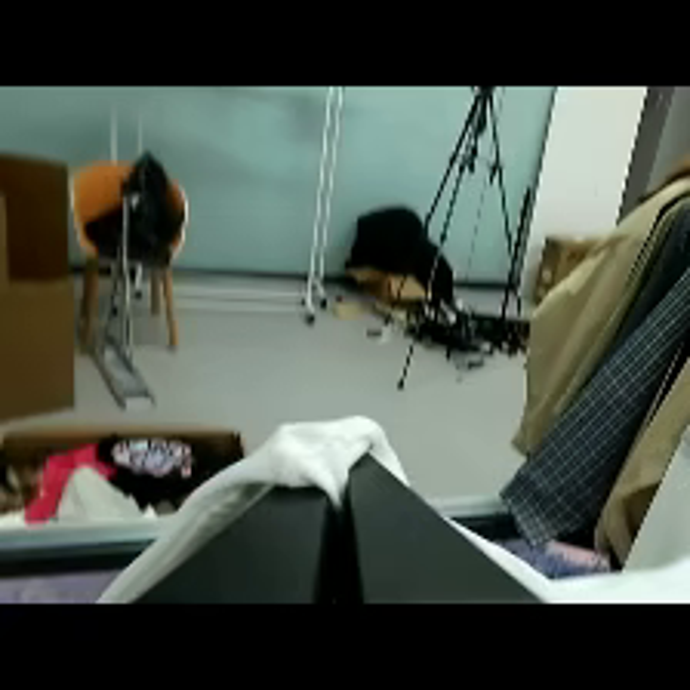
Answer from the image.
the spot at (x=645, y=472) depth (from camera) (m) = 1.20
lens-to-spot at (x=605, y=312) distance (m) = 1.31
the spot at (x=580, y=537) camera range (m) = 1.37
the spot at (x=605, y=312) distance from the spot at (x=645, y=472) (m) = 0.29
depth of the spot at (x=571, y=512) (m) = 1.34
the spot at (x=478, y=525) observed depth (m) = 1.41
